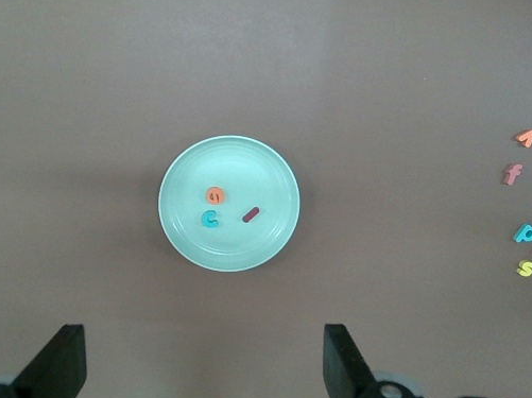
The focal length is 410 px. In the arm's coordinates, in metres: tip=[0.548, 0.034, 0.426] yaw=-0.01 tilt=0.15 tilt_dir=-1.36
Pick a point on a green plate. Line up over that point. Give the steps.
Green plate: at (253, 174)
Where the gripper would land: (214, 153)
Gap right in the image ≈ 0.055 m
Gap up in the image ≈ -0.032 m
Image right, in the arm's axes = (cos(yaw), sin(yaw)) = (cos(-0.01), sin(-0.01)) = (1.000, -0.010)
Image up, in the arm's axes = (-sin(yaw), cos(yaw)) = (0.010, 1.000)
Move = gap right × image right + gap up × image up = 0.055 × (1.000, -0.010) + (-0.032) × (0.010, 1.000) = (0.055, -0.033) m
New position = tip + move = (0.548, 0.034) + (0.055, -0.033) = (0.603, 0.001) m
Length of the move = √(0.055² + (-0.033)²) = 0.064 m
Lined up already (within 0.02 m)? 0.064 ≥ 0.02, so no
